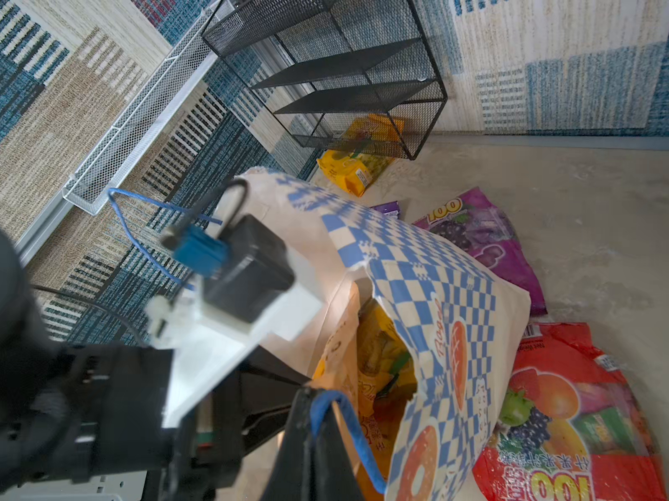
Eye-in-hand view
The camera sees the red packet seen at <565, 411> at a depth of 26.9 centimeters.
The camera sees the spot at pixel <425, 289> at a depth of 15.3 centimeters.
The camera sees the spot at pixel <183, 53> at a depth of 53.5 centimeters.
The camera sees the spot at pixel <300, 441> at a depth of 7.1 centimeters.
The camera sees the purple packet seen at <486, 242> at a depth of 38.3 centimeters.
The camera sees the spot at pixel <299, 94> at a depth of 73.4 centimeters.
